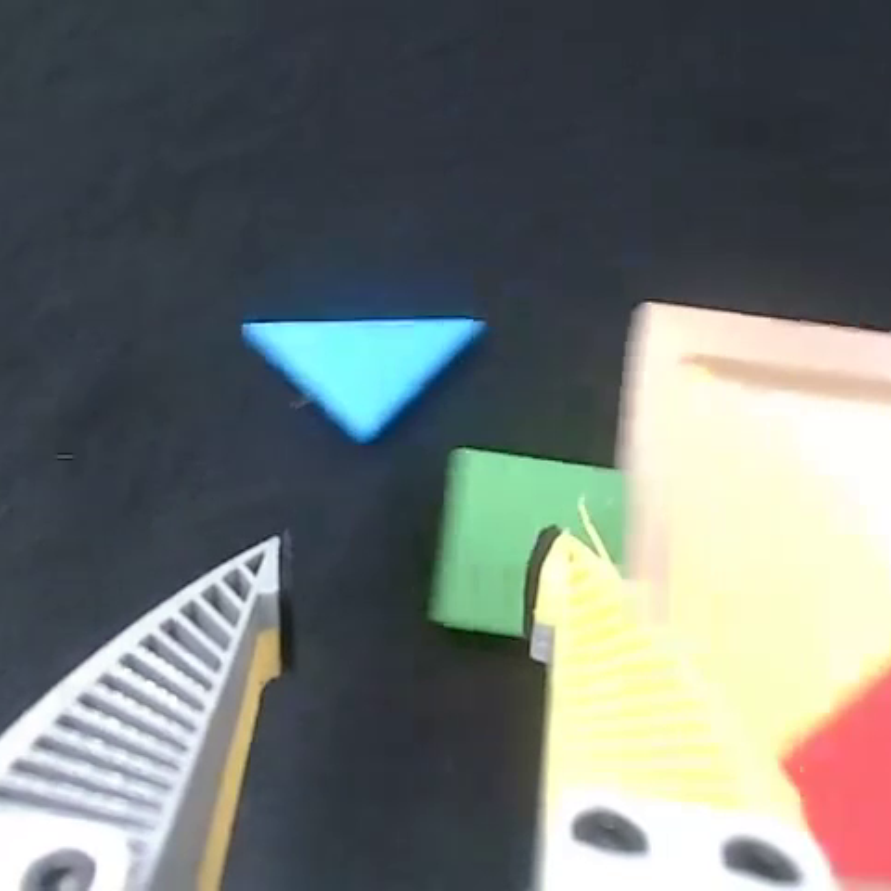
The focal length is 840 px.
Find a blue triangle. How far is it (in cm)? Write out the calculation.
Pixel: (361, 370)
Edges: (363, 321), (366, 440)
Apparent size = √((366 - 363)² + (440 - 321)²) = 119 px
Real size ≈ 2.6 cm
Depth = focal length · real size / apparent size = 840 · 2.6 / 119 = 18.4 cm
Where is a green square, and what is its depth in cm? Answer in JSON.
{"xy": [500, 496], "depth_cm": 16.9}
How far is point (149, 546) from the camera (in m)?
0.178
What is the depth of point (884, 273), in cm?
18.5
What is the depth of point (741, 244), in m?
0.187
